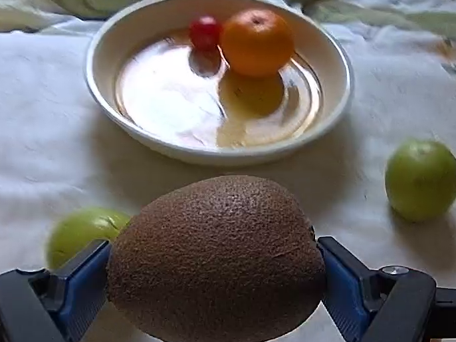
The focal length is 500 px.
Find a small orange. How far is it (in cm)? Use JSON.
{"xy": [256, 42], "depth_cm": 36.3}
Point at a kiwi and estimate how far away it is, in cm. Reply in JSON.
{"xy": [215, 264], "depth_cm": 11.7}
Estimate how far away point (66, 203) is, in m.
0.30
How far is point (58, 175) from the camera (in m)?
0.32
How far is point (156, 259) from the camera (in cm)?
12.0
